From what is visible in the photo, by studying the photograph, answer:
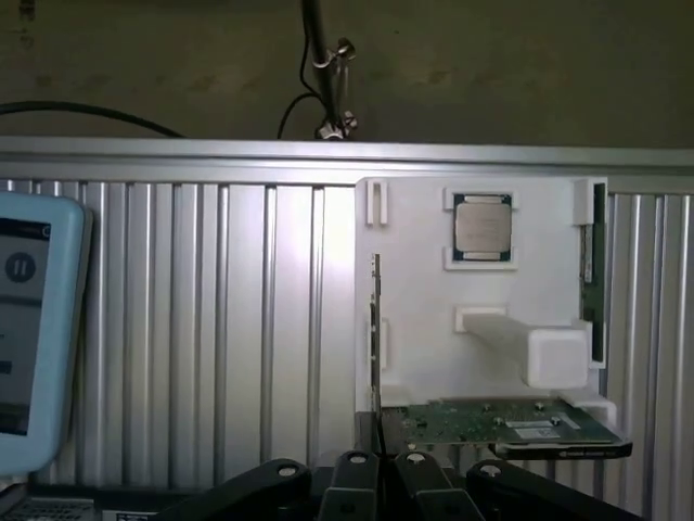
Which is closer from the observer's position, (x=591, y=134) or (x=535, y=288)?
(x=535, y=288)

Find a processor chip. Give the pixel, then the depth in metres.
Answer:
(483, 228), 0.330 metres

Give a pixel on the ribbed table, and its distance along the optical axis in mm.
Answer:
[217,326], 355 mm

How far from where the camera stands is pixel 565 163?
350mm

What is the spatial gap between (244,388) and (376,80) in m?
1.068

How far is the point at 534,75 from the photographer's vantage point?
1.203 metres

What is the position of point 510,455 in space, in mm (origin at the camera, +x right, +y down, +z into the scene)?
(106, 122, 273)

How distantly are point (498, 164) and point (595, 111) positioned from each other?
3.560 feet

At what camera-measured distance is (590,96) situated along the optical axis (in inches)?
47.21

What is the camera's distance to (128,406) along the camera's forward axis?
35.7 cm

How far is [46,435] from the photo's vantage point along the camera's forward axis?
1.065 ft

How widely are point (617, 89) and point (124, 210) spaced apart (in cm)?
135.4

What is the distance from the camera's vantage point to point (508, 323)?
0.863 ft

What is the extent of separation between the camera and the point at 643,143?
3.908 feet

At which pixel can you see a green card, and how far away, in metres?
(499, 427), 0.287 metres

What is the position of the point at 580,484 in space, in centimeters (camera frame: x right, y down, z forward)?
(19.6, 18.3, 35.2)

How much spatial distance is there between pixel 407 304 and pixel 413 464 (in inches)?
9.51

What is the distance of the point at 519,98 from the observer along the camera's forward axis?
120.0 centimetres

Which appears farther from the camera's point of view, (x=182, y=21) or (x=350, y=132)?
(x=182, y=21)

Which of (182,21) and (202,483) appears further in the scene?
(182,21)

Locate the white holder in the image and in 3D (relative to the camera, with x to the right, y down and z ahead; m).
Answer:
(433, 326), at (0.070, 0.049, 0.345)
